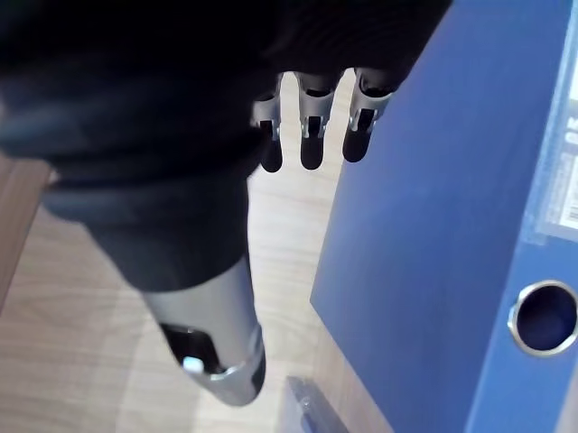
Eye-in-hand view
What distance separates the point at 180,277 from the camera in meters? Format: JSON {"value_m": 0.062}
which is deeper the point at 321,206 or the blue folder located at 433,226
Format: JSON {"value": "point at 321,206"}
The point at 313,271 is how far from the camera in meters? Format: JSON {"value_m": 0.385}
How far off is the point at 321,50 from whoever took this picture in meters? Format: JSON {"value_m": 0.063}
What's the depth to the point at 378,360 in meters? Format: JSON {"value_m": 0.178}
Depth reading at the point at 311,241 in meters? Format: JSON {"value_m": 0.388}
